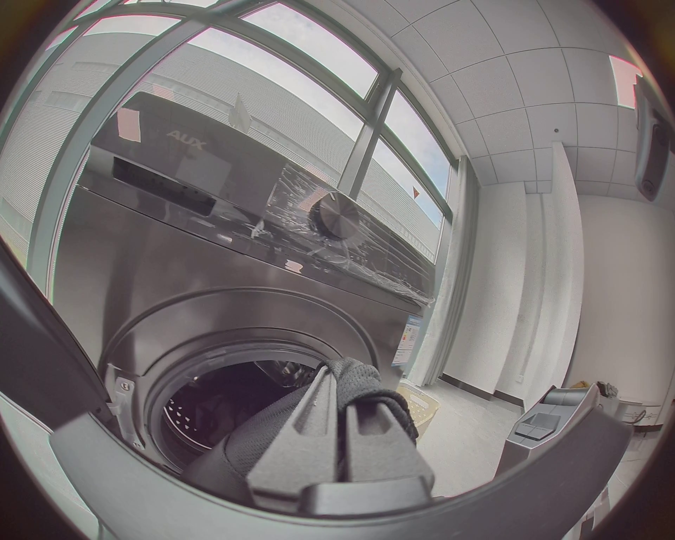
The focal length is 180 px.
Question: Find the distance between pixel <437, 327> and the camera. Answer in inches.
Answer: 65 in

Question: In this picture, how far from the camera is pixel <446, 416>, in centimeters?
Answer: 107 cm

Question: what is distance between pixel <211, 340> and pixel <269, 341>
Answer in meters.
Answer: 0.07 m

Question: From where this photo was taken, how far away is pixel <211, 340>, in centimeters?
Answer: 16 cm

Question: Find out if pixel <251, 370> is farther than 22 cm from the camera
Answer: Yes

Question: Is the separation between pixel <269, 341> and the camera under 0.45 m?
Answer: Yes

